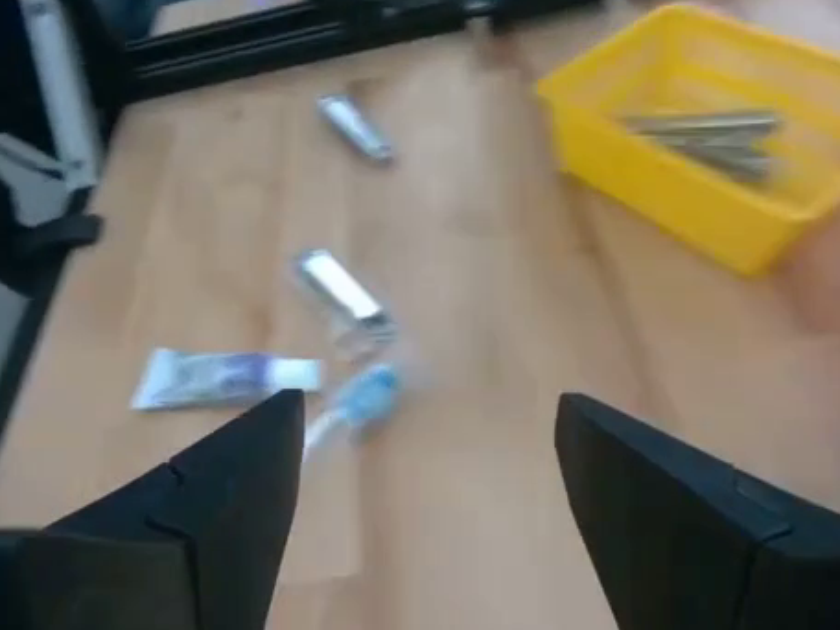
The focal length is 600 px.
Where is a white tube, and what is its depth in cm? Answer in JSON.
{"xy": [225, 374], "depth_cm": 29.2}
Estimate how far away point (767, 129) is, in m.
0.315
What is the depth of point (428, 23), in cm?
48.5
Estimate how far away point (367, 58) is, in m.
0.491
